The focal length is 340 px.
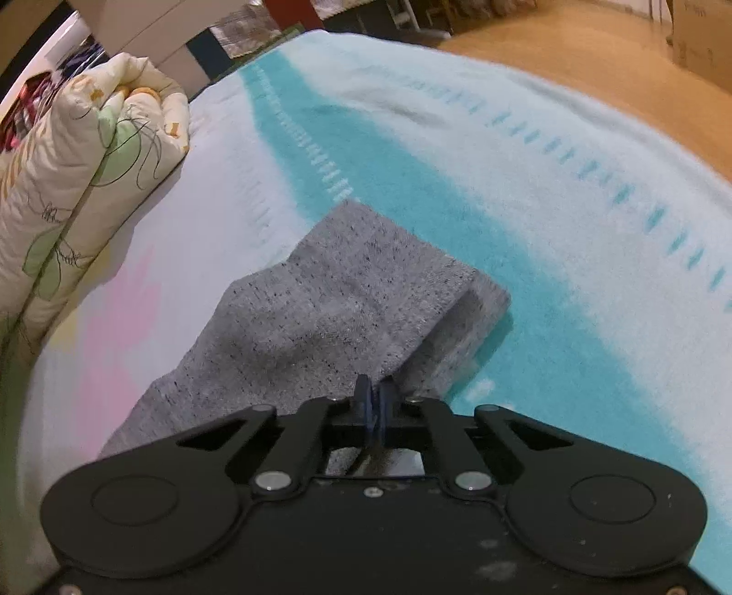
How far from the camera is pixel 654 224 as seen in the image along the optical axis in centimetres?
14.3

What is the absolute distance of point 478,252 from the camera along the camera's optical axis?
0.178 meters

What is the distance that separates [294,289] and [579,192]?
17.4cm

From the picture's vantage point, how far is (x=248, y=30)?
2.673ft

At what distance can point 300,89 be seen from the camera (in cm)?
38.0

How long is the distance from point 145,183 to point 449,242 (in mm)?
448

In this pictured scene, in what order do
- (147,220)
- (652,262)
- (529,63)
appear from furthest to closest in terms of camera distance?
(529,63)
(147,220)
(652,262)

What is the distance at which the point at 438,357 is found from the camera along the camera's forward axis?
0.139 metres

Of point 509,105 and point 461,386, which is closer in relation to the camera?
point 461,386

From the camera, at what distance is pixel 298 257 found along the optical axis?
181 mm

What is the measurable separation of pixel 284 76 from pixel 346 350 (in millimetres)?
494

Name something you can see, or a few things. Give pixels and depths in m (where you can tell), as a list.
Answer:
- folded floral quilt [77,174]
- wooden floor [571,41]
- white blanket [503,151]: 0.207 m

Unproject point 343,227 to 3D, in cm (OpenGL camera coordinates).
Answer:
(-1.7, 4.0, -17.8)

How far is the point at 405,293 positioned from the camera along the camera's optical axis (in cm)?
14.8

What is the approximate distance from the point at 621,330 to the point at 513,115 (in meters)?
0.185

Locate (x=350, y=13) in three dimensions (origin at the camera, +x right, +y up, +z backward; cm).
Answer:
(-9.2, 109.4, -95.6)

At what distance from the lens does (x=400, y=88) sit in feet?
0.952

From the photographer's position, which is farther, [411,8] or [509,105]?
[411,8]
